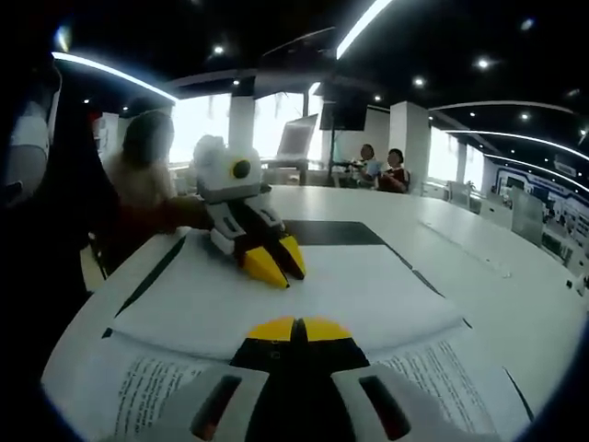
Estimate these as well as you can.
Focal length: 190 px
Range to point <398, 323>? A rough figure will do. Point <398, 323> sits 5 inches from the camera.
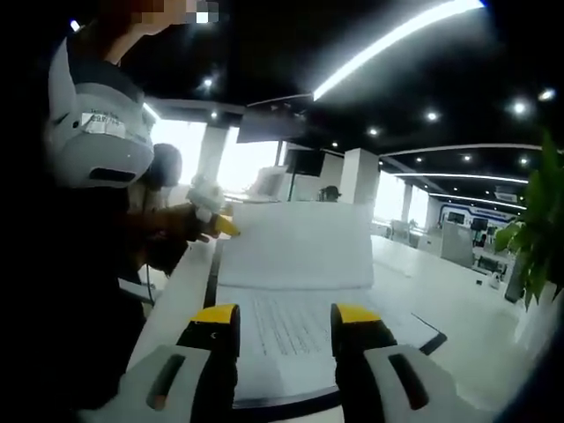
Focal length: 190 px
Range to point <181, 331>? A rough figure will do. Point <181, 331> sits 6 inches from the camera.
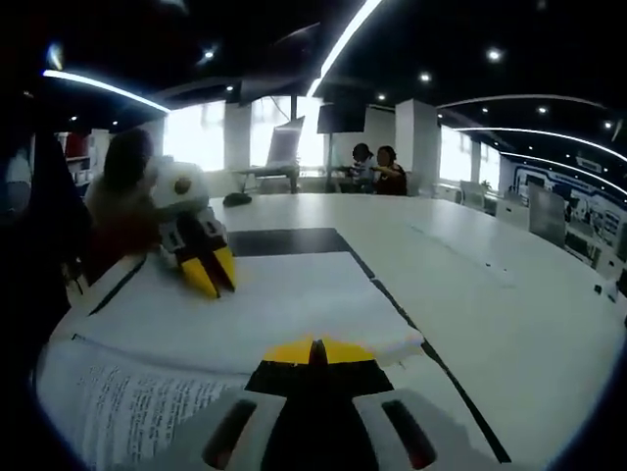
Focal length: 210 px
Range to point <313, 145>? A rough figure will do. Point <313, 145> sits 161 inches from the camera.
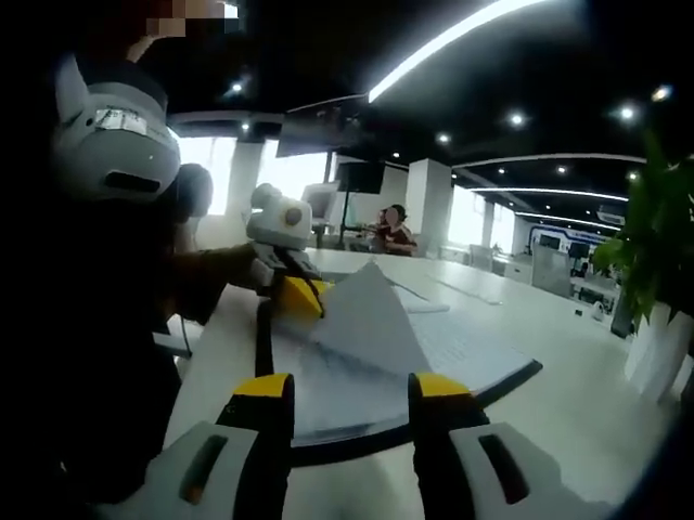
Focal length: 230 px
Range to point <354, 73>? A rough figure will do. Point <354, 73> sits 82 inches from the camera.
